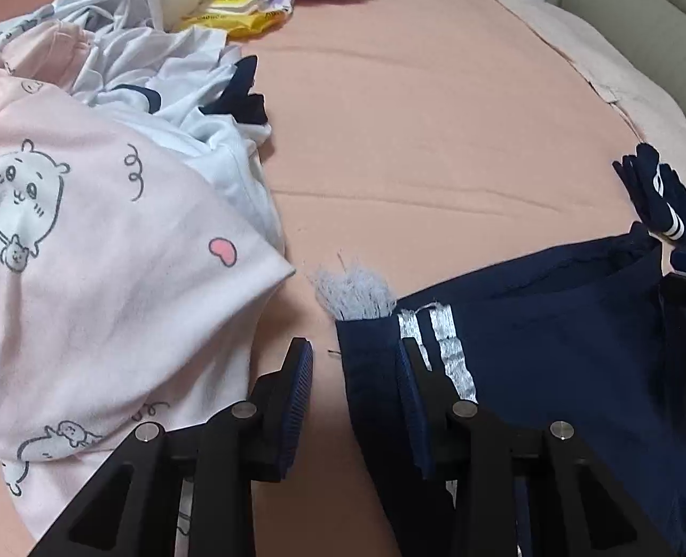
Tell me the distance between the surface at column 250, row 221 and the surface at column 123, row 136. 54 mm
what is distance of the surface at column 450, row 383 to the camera 90 mm
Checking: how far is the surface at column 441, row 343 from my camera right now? 136 mm
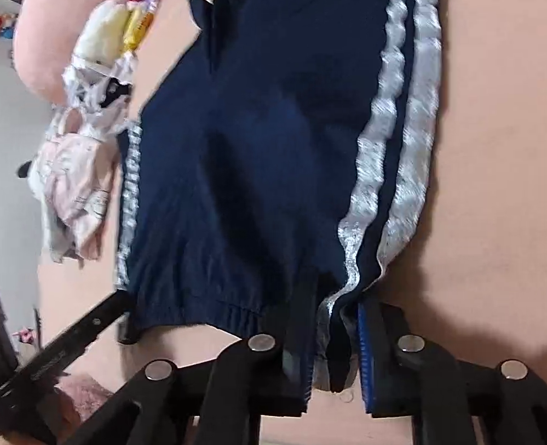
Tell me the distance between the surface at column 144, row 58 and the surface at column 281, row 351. 545 mm
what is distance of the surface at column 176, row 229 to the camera 237 mm
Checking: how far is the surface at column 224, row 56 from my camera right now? 238 mm
